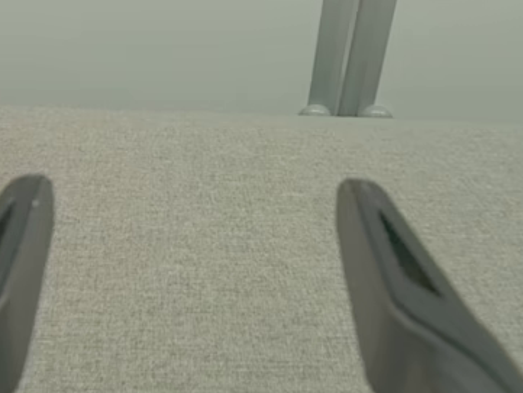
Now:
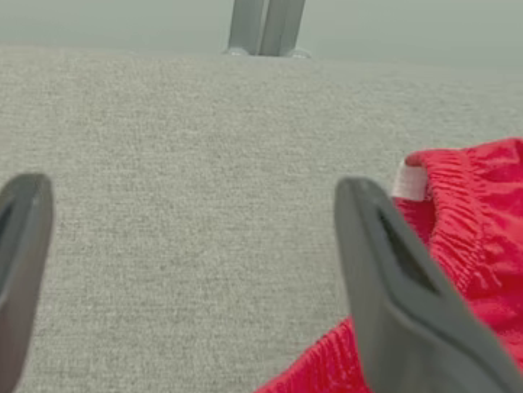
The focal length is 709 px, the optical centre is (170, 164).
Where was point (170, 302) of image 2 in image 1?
[296, 359]
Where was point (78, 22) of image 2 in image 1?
[164, 82]
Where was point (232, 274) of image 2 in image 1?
[351, 333]
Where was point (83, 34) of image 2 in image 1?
[168, 93]
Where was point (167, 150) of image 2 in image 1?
[277, 212]
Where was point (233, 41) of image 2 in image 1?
[314, 98]
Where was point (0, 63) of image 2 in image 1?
[112, 129]
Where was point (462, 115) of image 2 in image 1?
out of view
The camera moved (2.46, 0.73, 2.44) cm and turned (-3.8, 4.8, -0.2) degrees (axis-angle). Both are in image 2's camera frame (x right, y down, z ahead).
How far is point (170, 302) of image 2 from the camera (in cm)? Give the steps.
Match in image 1: (296, 359)
Lens distortion: small
With the camera's turn undone = (296, 359) rotated by (3.8, -4.8, 0.2) degrees = (233, 308)
Parallax in x = 233 − 170 = 63 px
Pixels from centre = 233 − 170 = 63 px
Depth = (focal length × move right − pixels from centre × move ahead) ÷ parallax = (709 × 2.46 − 63 × 2.44) ÷ 63 = (1744.14 − 153.72) ÷ 63 = 1590.42 ÷ 63 = 25.2 cm
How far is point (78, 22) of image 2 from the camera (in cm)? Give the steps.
Match in image 1: (164, 82)
Lens distortion: small
With the camera's turn undone = (164, 82) rotated by (3.8, -4.8, 0.2) degrees = (104, 33)
Parallax in x = 104 − 78 = 26 px
Pixels from centre = 104 − 170 = -66 px
Depth = (focal length × move right − pixels from centre × move ahead) ÷ parallax = (709 × 2.46 − (-66) × 2.44) ÷ 26 = (1744.14 − (-161.04)) ÷ 26 = 1905.18 ÷ 26 = 73.3 cm
